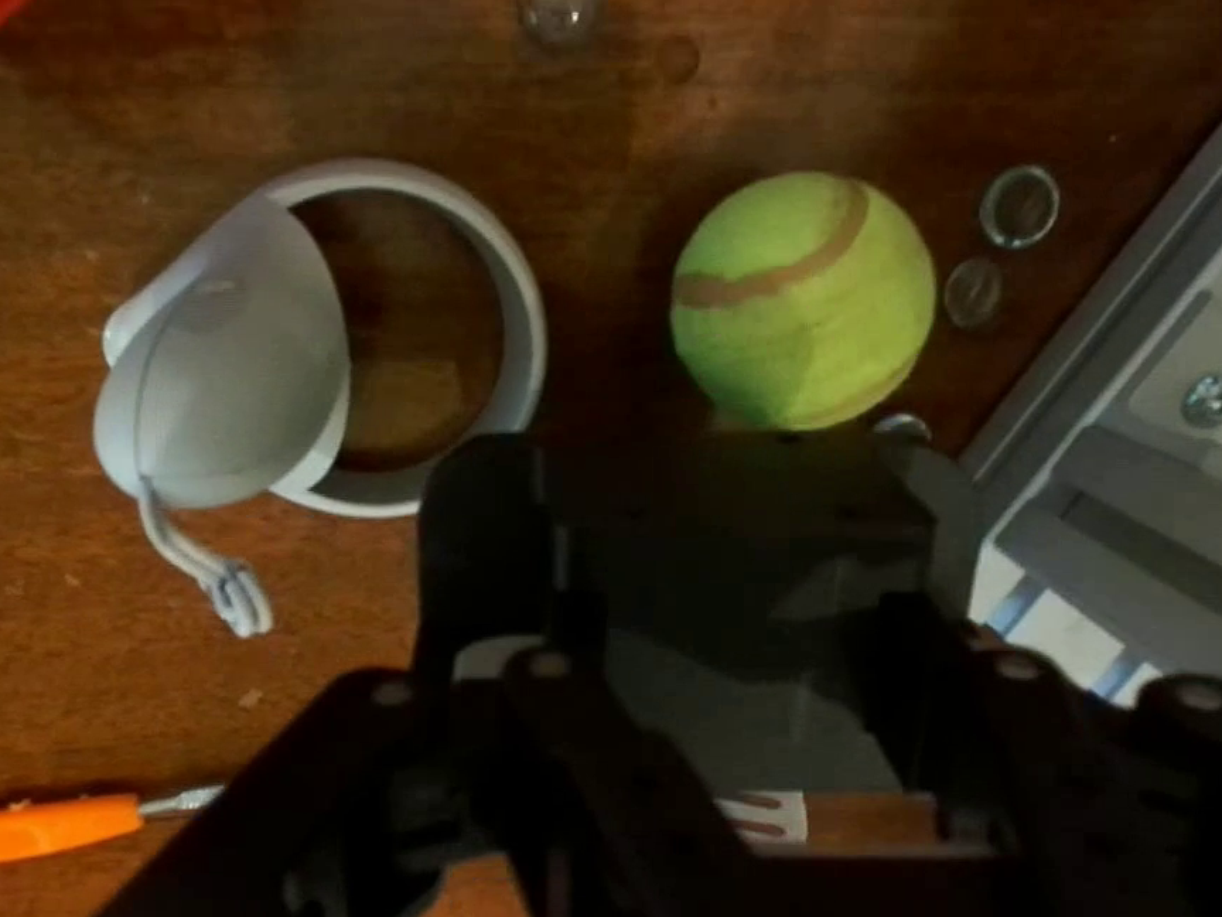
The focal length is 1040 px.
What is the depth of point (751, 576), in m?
0.142
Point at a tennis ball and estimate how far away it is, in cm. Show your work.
Location: (804, 268)
Edge pixels: (673, 300), (934, 300)
Size in the image = 934 − 673 = 261 px
Actual size ≈ 5.5 cm
Distance = focal length × actual size ÷ size in the image = 1040 × 5.5 ÷ 261 = 21.9 cm
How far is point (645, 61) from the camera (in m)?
0.272
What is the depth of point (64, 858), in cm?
34.2
